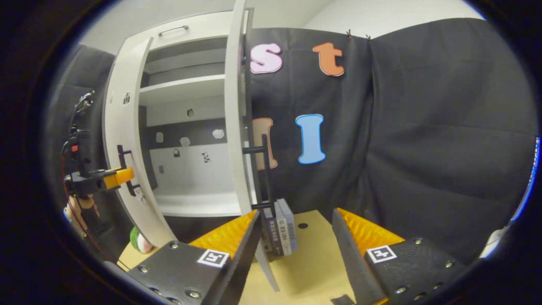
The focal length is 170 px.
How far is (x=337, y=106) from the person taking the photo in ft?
3.126

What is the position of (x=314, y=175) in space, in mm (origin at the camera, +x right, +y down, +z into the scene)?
(276, 169, 1026)

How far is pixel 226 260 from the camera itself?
69 millimetres

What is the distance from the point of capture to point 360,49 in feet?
2.778

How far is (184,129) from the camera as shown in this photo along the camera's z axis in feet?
2.258

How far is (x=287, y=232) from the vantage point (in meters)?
0.623

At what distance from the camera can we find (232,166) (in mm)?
201

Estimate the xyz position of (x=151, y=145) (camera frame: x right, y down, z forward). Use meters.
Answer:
(-0.600, -0.028, 0.667)

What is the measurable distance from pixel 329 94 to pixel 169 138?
0.948m

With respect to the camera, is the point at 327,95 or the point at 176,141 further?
the point at 327,95

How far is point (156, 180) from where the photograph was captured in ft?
2.289

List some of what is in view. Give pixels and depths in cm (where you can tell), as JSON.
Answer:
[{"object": "wooden table", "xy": [313, 268], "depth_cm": 54.0}, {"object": "green ball", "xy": [138, 241]}]

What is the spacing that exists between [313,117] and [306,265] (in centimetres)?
90.5

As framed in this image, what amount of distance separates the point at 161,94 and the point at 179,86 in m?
0.122

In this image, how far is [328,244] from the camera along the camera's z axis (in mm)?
693

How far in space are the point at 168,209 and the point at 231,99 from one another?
0.532m
